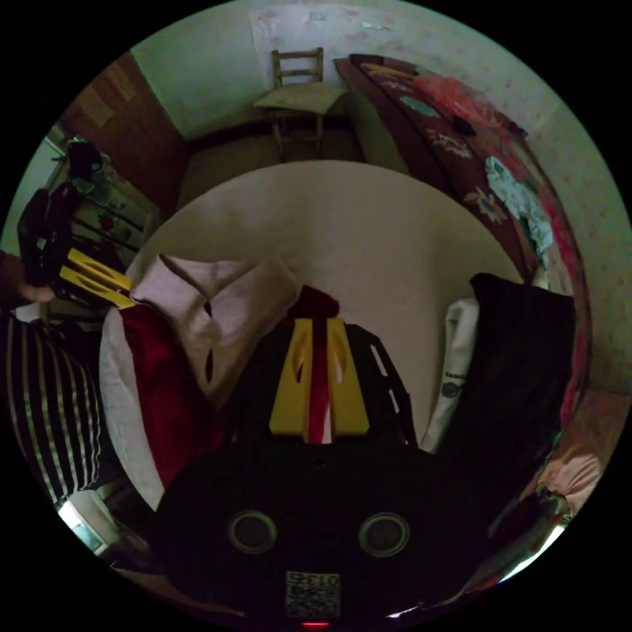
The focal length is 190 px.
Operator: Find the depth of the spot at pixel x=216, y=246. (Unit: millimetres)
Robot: 239 mm
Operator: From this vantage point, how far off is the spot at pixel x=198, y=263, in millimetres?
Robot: 221 mm
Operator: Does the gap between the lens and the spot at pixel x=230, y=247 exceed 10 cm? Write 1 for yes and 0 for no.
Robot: 1
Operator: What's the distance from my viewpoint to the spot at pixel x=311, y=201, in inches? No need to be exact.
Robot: 10 in
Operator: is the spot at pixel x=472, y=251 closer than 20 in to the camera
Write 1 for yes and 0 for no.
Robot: 1
